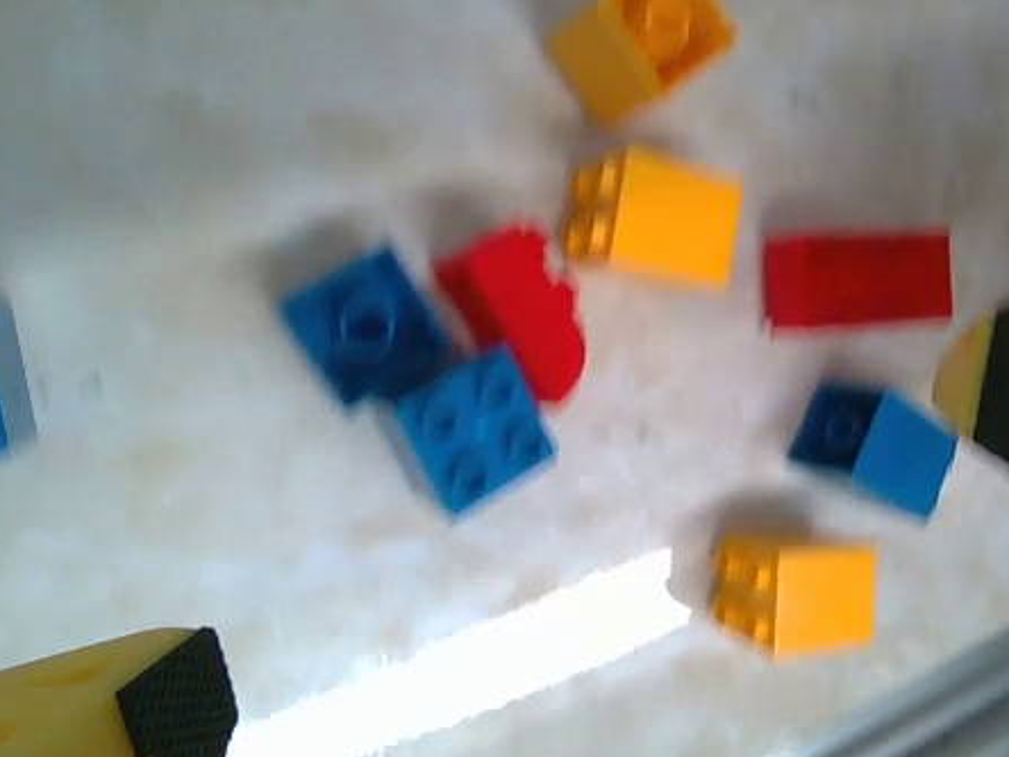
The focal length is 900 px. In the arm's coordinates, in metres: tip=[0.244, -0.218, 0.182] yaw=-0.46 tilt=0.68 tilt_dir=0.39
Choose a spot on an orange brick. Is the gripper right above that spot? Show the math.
Orange brick: at (794, 594)
Spot straight below the gripper: (335, 496)
Gap right in the picture: about 0.128 m
Gap up in the picture: about -0.033 m
Picture right, in the arm's axes = (cos(yaw), sin(yaw)) = (cos(-0.46), sin(-0.46)) = (0.896, -0.444)
Picture up, in the arm's axes = (-sin(yaw), cos(yaw)) = (0.444, 0.896)
Move = gap right * picture right + gap up * picture up = 0.128 * (0.896, -0.444) + (-0.033) * (0.444, 0.896) = (0.100, -0.086) m
Goal = tip + move = (0.244, -0.218) + (0.100, -0.086) = (0.344, -0.304) m
Distance to move = sqrt(0.100^2 + (-0.086)^2) = 0.132 m
Lined up (within 0.02 m)? 0.132 >= 0.02, so no
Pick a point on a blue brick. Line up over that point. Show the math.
Blue brick: at (471, 430)
Spot straight below the gripper: (335, 496)
Gap right in the picture: about 0.024 m
Gap up in the picture: about 0.019 m
Picture right, in the arm's axes = (cos(yaw), sin(yaw)) = (cos(-0.46), sin(-0.46)) = (0.896, -0.444)
Picture up, in the arm's axes = (-sin(yaw), cos(yaw)) = (0.444, 0.896)
Move = gap right * picture right + gap up * picture up = 0.024 * (0.896, -0.444) + 0.019 * (0.444, 0.896) = (0.030, 0.006) m
Goal = tip + move = (0.244, -0.218) + (0.030, 0.006) = (0.274, -0.212) m
Distance to move = sqrt(0.030^2 + 0.006^2) = 0.031 m
Lined up already (within 0.02 m)? 0.031 >= 0.02, so no
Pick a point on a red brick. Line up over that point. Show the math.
Red brick: at (857, 278)
Spot straight below the gripper: (335, 496)
Gap right in the picture: about 0.159 m
Gap up in the picture: about 0.065 m
Picture right, in the arm's axes = (cos(yaw), sin(yaw)) = (cos(-0.46), sin(-0.46)) = (0.896, -0.444)
Picture up, in the arm's axes = (-sin(yaw), cos(yaw)) = (0.444, 0.896)
Move = gap right * picture right + gap up * picture up = 0.159 * (0.896, -0.444) + 0.065 * (0.444, 0.896) = (0.171, -0.012) m
Goal = tip + move = (0.244, -0.218) + (0.171, -0.012) = (0.415, -0.230) m
Distance to move = sqrt(0.171^2 + (-0.012)^2) = 0.171 m
Lined up already (within 0.02 m)? 0.171 >= 0.02, so no
